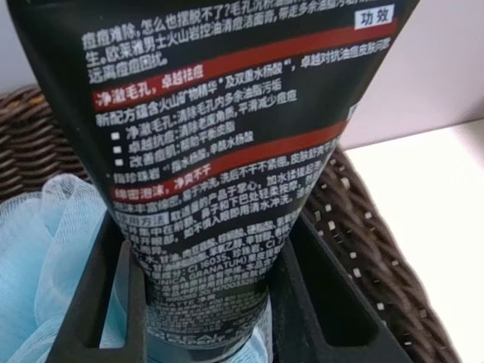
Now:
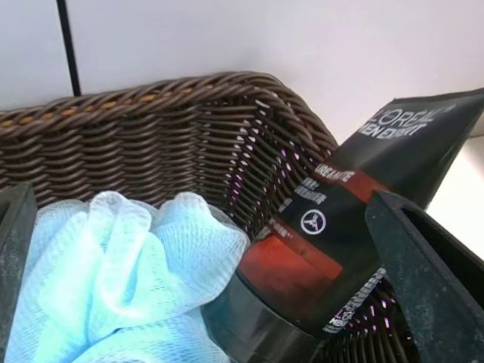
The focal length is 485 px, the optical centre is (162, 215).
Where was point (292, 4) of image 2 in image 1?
out of view
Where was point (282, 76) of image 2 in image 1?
hidden
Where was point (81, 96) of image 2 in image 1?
hidden
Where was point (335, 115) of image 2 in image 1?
hidden
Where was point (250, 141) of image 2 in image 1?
hidden
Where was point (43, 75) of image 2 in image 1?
[6, 59]
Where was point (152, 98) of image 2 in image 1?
hidden
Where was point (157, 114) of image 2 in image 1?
hidden
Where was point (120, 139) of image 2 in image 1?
hidden
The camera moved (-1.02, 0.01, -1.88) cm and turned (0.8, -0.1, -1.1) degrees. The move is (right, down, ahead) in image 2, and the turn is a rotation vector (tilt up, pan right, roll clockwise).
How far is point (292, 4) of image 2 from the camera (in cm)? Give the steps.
Same point in image 1: out of view, so can't triangulate
Estimated depth ≈ 24.6 cm
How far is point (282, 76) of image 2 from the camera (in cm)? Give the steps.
Same point in image 1: hidden, so can't triangulate
Estimated depth ≈ 28.4 cm
